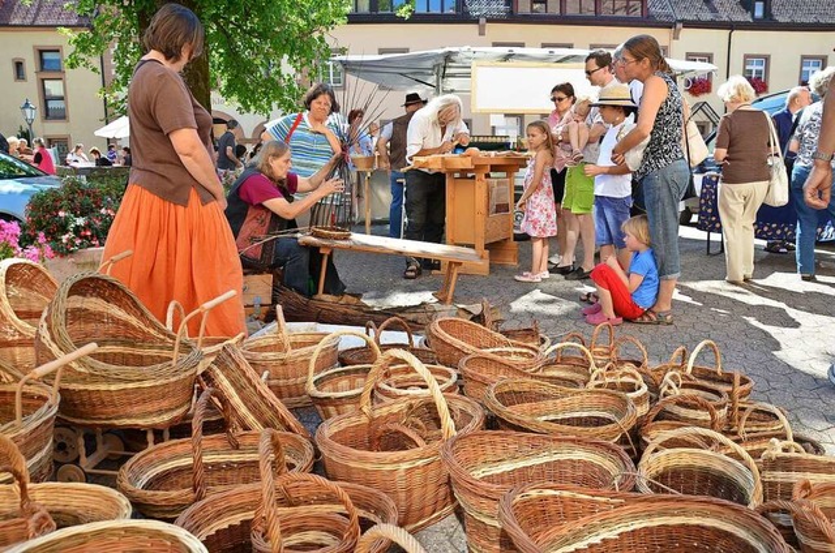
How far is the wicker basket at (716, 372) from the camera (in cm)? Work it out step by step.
Edge pixels: (689, 354), (753, 386)
Actual span ≈ 34.9 cm
Span in the image = √((753 - 689)² + (386 - 354)²) = 72 px
Focal length ≈ 740 px
Distance from the camera = focal length × actual span / span in the image = 740 × 34.9 / 72 = 358.7 cm
